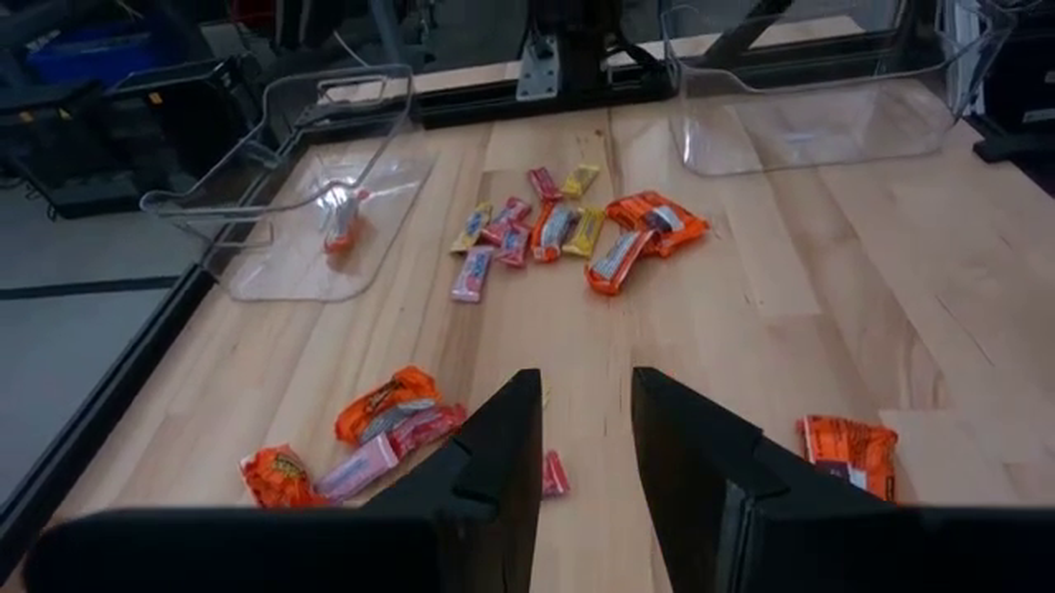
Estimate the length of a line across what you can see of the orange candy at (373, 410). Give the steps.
True size ~ 6.8 cm
Endpoints: (335, 431), (431, 379)
Size in pixels = sqrt((431 - 335)**2 + (431 - 379)**2) = 109 px
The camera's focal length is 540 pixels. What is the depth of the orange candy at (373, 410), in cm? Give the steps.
Distance from the camera = focal length * true size / size in pixels = 540 * 6.8 / 109 = 33.7 cm
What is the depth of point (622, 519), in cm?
29.0
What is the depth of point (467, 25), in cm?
336.3
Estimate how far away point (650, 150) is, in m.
0.550
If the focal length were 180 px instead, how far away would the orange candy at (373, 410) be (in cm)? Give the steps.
Distance from the camera = focal length * true size / size in pixels = 180 * 6.8 / 109 = 11.2 cm
